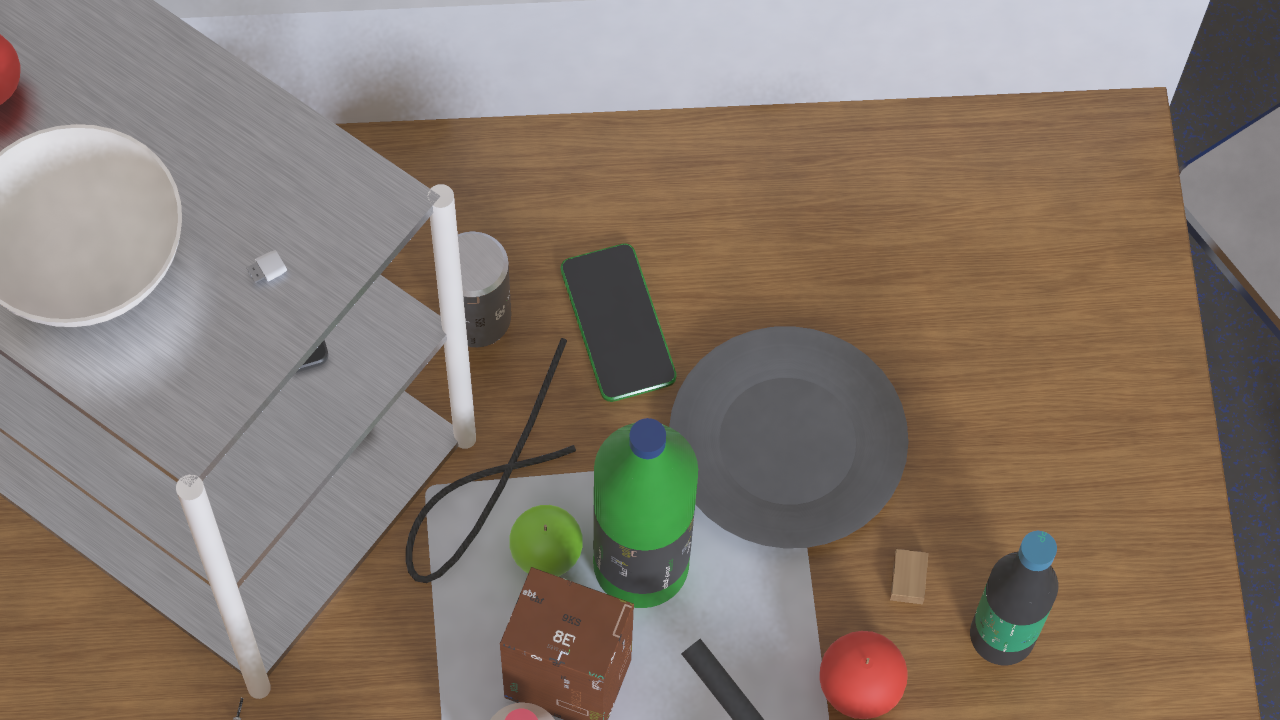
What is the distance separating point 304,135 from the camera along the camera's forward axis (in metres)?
2.279

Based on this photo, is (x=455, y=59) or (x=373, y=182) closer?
(x=373, y=182)

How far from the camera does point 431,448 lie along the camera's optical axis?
270.2cm

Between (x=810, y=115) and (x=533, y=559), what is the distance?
550 millimetres

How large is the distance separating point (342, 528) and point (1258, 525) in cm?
142.5

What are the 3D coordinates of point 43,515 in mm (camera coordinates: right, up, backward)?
(-545, -142, -2670)

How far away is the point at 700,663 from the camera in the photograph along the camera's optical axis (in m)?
2.511

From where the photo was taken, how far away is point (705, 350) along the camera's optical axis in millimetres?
2760

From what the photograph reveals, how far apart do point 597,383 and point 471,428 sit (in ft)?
0.448

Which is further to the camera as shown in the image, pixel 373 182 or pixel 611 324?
pixel 611 324

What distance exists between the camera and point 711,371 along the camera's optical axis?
273.6 cm

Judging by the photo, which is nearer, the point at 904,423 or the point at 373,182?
the point at 373,182

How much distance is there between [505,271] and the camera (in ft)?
8.719

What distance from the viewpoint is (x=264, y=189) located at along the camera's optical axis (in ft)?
7.414

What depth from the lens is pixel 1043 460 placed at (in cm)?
272.1

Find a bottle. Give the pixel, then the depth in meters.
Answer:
(643, 512), 2.439 meters

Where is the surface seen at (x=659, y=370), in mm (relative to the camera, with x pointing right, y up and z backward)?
(18, -10, -2742)

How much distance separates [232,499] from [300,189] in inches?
11.92
